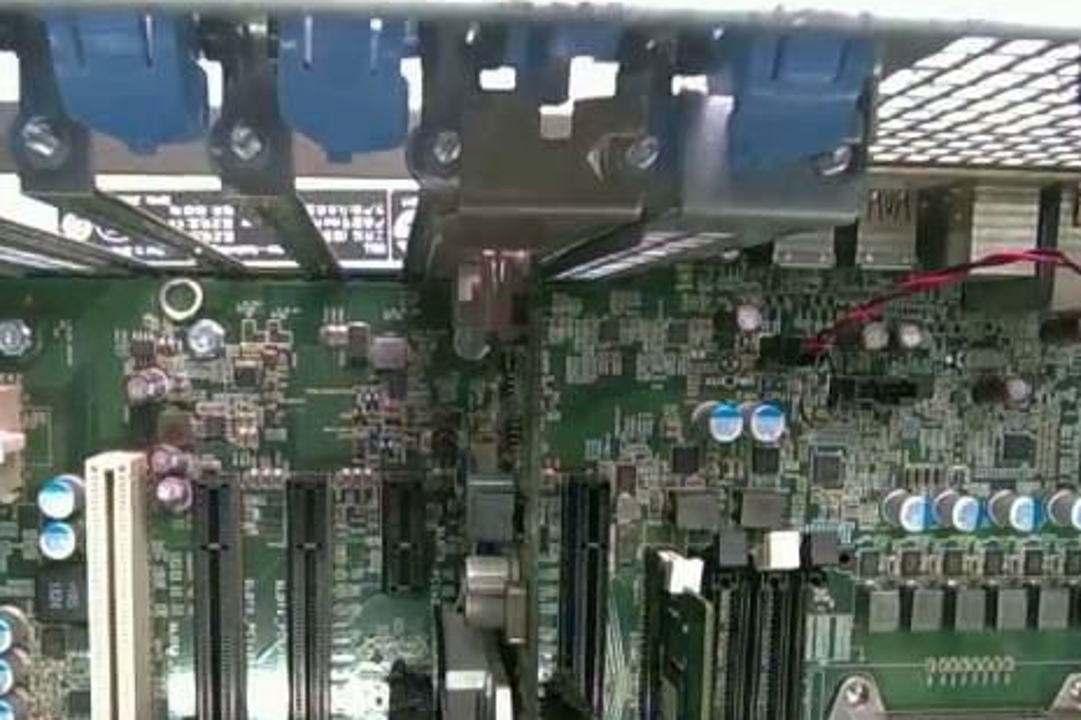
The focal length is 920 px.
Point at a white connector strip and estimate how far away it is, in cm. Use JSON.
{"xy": [115, 476], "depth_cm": 19.0}
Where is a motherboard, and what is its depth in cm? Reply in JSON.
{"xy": [846, 562], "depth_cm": 21.4}
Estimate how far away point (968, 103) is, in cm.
12.8
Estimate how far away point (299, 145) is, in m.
0.09
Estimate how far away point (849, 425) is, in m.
0.21
